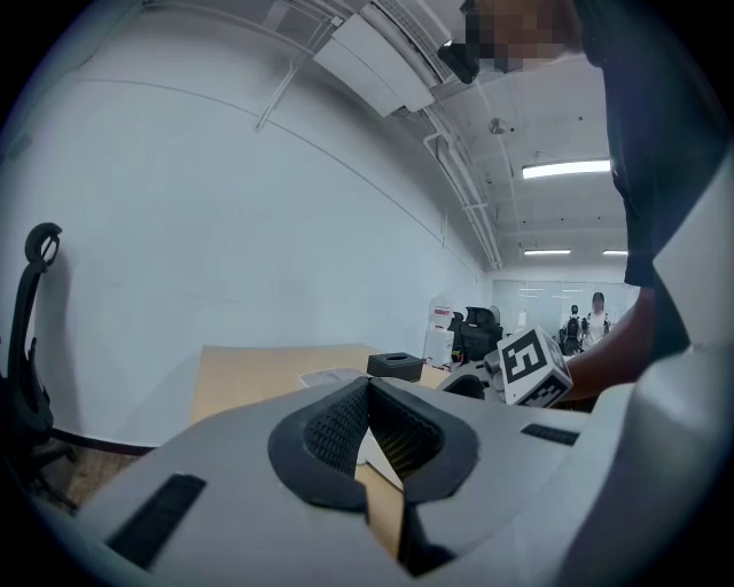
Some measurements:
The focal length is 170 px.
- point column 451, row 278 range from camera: 2.7 metres
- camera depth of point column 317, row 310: 1.1 metres
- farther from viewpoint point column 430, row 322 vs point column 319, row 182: point column 430, row 322
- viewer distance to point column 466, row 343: 1.5 metres
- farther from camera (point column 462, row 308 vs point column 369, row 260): point column 462, row 308
